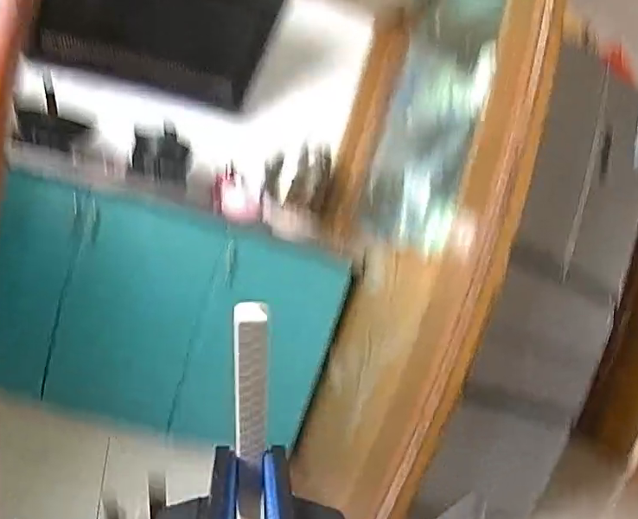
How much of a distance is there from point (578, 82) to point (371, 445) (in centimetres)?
137.4

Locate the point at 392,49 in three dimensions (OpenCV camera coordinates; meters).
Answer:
(0.300, -0.810, 1.947)

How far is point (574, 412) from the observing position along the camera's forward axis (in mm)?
1782

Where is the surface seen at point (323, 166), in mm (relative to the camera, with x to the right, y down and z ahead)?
(21, -334, 1904)

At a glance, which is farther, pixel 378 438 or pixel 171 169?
pixel 171 169

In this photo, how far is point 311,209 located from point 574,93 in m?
1.031

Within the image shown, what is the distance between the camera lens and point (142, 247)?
4.692ft

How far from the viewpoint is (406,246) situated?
4.719 ft

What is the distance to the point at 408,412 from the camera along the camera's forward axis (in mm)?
1171

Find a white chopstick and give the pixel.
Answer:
(250, 376)

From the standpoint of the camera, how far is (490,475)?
1709 millimetres

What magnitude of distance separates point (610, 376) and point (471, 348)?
11.050 feet

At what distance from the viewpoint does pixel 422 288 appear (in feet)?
4.248

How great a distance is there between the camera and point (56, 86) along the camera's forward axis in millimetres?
1654

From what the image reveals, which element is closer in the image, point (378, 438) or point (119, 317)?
point (378, 438)

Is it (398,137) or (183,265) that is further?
(398,137)

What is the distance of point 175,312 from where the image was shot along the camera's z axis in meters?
1.478

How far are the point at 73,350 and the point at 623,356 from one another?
3.905m
